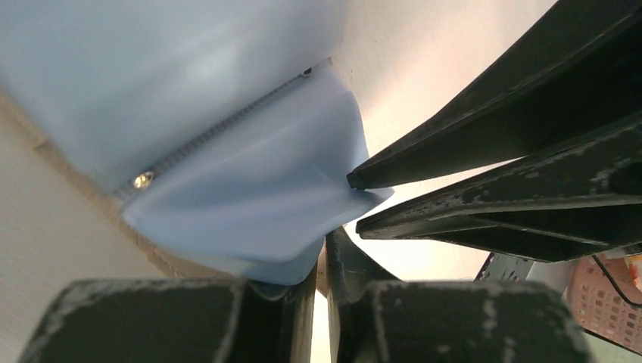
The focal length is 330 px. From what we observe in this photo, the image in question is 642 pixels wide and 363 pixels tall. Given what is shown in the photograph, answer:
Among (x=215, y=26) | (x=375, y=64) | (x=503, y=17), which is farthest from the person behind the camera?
(x=503, y=17)

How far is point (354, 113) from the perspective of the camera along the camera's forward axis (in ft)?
0.47

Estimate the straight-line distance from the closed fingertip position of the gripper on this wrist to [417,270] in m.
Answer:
0.12

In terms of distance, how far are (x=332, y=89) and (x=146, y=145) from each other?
7.6 centimetres

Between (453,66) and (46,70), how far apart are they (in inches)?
8.46

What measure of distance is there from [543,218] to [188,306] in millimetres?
117

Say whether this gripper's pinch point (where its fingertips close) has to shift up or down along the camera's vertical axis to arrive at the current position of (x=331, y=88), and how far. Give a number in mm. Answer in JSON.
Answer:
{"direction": "up", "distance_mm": 59}

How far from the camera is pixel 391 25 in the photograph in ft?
0.56

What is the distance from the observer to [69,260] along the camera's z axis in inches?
3.71

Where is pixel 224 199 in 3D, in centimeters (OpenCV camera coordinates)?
(-3.5, 0.6, 11.5)

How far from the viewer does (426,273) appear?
0.24 m

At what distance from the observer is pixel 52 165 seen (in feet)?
0.29

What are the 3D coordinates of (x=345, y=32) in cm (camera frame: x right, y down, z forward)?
(1.1, -6.9, 14.9)

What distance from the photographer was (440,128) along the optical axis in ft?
0.35

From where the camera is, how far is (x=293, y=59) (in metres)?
0.13

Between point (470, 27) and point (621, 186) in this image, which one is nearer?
point (621, 186)

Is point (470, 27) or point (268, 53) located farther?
point (470, 27)

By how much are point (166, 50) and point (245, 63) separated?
0.089 feet

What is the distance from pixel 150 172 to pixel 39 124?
0.099 ft

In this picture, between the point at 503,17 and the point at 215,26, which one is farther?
the point at 503,17

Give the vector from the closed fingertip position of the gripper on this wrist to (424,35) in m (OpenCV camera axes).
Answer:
(0.061, -0.105, 0.041)

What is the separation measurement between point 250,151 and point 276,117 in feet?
0.06

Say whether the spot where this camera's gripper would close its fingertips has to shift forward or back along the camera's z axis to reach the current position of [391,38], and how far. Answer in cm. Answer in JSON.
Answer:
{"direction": "forward", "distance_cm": 2.2}

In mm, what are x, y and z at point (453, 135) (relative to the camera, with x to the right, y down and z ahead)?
(43, -16, 106)

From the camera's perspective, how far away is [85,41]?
0.281ft

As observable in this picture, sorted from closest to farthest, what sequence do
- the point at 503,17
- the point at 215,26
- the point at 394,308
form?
the point at 394,308 → the point at 215,26 → the point at 503,17

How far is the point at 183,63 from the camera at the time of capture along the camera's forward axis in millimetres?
101
